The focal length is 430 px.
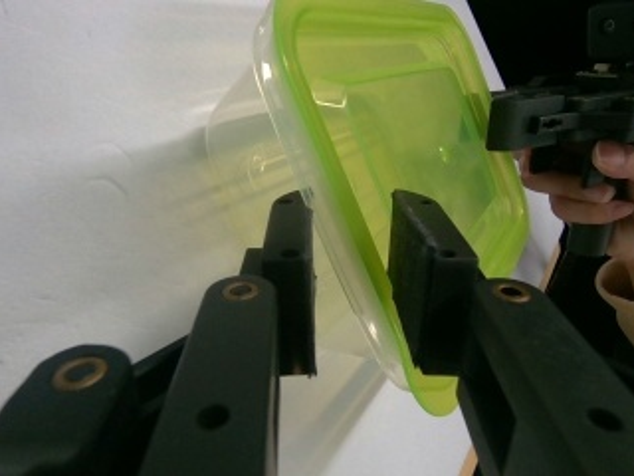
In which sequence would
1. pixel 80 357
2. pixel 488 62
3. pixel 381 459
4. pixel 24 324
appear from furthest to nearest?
pixel 488 62, pixel 381 459, pixel 24 324, pixel 80 357

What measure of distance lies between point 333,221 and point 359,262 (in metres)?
0.01

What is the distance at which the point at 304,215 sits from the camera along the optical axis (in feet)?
0.32

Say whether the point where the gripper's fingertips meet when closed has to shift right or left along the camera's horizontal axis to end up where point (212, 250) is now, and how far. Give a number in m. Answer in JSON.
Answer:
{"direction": "left", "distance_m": 0.038}

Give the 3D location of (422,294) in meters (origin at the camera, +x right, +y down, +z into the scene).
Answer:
(0.020, 0.011, 0.083)

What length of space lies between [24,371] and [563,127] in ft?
0.77

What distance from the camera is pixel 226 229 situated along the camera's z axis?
138 mm

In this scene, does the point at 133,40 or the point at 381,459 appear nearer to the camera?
the point at 133,40

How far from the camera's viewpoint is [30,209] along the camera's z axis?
0.10 metres

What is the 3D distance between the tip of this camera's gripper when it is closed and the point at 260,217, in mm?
40

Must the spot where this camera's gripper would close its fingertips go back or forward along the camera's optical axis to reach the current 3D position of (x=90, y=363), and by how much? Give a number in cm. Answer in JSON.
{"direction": "back", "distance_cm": 4.9}

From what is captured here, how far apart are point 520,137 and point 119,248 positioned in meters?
0.19

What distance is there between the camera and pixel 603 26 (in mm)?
236

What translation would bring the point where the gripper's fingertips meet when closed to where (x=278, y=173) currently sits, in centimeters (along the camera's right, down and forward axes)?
(-1.8, -1.6, 2.8)

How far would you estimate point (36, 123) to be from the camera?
0.345 feet

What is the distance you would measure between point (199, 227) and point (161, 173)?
0.062 ft

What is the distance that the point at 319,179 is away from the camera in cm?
9.6

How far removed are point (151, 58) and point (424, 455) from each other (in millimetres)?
178

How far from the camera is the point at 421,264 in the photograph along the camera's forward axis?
85 mm

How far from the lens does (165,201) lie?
0.12 m

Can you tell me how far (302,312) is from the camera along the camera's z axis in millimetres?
81

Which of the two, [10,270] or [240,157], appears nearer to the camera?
[10,270]

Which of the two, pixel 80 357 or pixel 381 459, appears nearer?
pixel 80 357

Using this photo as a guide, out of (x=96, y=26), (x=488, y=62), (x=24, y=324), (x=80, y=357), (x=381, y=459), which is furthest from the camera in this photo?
(x=488, y=62)

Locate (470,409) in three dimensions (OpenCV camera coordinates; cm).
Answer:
(2.8, 3.1, 7.6)

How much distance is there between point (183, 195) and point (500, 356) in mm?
99

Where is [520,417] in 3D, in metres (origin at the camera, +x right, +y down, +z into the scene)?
(0.027, 0.024, 0.056)
